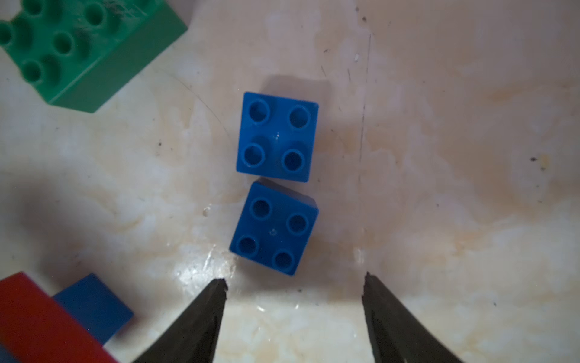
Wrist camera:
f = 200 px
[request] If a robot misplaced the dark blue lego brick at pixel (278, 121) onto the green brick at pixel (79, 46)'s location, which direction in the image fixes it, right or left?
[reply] Right.
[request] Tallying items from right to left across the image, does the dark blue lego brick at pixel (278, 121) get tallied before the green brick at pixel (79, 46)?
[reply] Yes.
